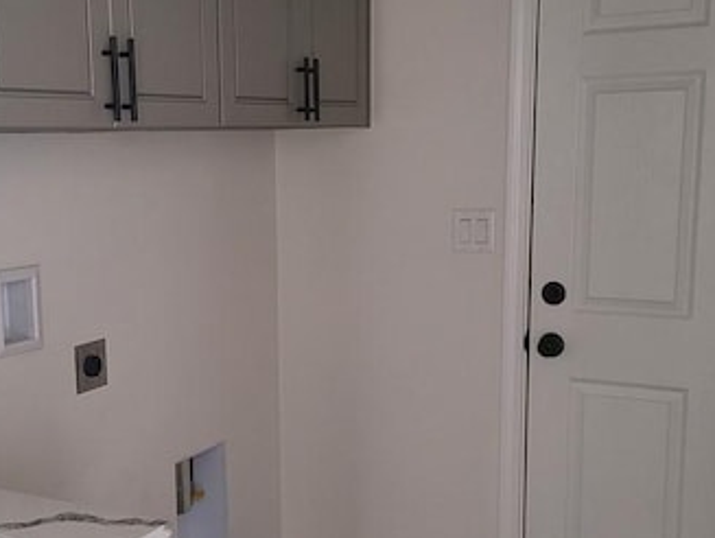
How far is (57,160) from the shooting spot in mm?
2310

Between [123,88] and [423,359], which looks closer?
[123,88]

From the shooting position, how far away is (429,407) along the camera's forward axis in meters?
3.09

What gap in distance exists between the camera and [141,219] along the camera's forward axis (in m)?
2.59

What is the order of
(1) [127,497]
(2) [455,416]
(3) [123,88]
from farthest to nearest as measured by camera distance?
(2) [455,416] → (1) [127,497] → (3) [123,88]

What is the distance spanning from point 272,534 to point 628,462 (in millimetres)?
1152

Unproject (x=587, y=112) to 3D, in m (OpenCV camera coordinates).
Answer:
(0.60, -0.41, 2.80)

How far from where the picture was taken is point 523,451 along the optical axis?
9.78 feet

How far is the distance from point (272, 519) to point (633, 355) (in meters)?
1.25

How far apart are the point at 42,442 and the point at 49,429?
0.03 m

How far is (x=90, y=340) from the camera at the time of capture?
7.96 ft

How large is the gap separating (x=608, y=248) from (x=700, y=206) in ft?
0.82

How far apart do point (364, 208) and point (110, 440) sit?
1.05 m

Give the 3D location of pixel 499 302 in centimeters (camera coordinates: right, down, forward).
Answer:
(40, 10, 295)

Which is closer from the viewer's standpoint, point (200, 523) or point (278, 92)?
point (278, 92)

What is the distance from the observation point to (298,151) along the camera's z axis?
3.16m

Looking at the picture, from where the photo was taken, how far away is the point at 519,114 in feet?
9.38

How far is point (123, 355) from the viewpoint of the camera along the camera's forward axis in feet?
8.35

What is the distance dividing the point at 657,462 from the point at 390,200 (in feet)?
3.41

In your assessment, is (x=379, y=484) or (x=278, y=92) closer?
(x=278, y=92)

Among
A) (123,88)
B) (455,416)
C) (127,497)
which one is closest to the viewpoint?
(123,88)

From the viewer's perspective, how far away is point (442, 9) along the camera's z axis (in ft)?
9.64

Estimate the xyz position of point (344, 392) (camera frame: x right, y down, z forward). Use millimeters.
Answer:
(-43, 385, 3203)
